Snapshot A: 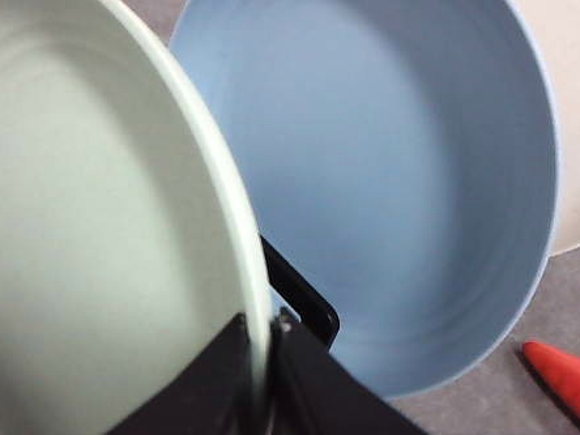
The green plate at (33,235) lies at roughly 17.5 centimeters from the camera.
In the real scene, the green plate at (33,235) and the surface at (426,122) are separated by 15.4 centimeters, point to point.
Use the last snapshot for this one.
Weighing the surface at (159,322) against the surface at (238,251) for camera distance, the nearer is the surface at (238,251).
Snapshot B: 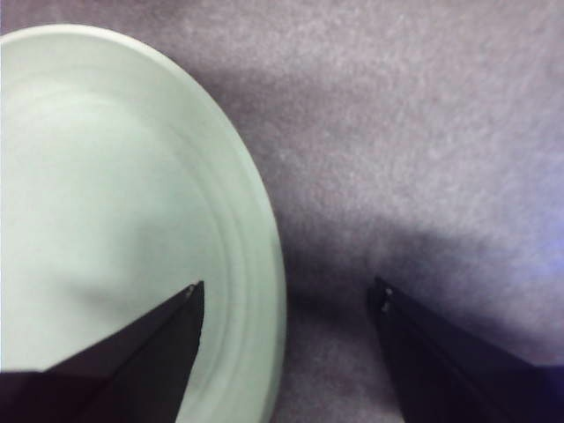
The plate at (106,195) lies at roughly 16.8 centimeters from the camera.
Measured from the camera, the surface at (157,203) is 16.3 centimeters away.
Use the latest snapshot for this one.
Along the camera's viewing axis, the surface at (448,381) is 8.4 centimeters out.
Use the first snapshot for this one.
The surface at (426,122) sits 24.2 centimeters from the camera.
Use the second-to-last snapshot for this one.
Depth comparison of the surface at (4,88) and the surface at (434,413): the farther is the surface at (434,413).
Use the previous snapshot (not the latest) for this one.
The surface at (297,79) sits 28.1 centimeters from the camera.
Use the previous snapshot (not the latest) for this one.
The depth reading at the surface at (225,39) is 29.3 centimeters.
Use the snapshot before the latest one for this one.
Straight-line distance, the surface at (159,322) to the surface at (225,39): 18.1 centimeters.
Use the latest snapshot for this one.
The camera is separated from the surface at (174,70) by 14.2 centimeters.
